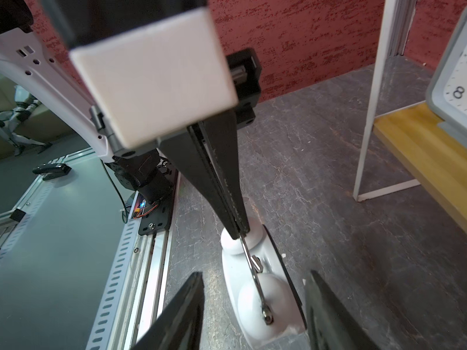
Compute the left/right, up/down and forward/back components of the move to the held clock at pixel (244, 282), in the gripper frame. left: 0.6 centimeters, down: 4.2 centimeters, forward: 3.0 centimeters
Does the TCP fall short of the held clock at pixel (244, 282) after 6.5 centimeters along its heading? no
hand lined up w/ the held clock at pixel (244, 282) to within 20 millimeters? no
